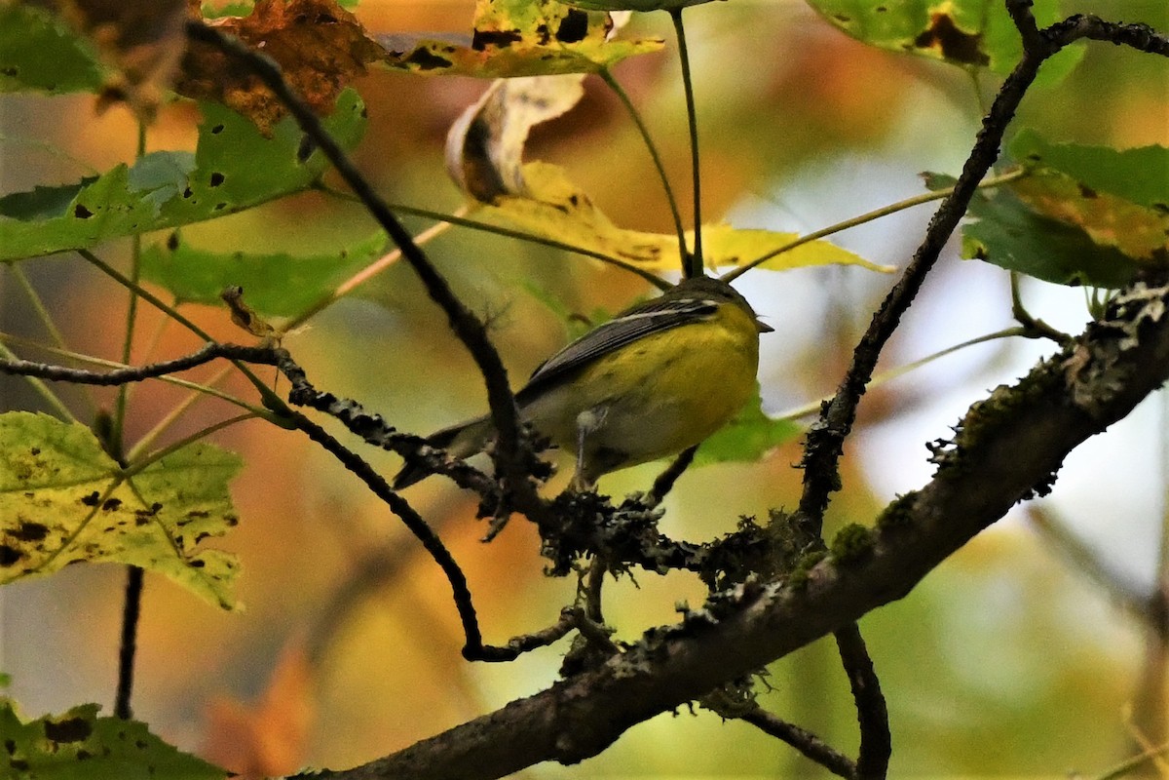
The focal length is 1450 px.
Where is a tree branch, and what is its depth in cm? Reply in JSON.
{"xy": [410, 253], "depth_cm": 38.9}
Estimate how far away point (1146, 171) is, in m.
0.531
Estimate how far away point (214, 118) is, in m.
0.498
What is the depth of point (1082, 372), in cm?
42.3
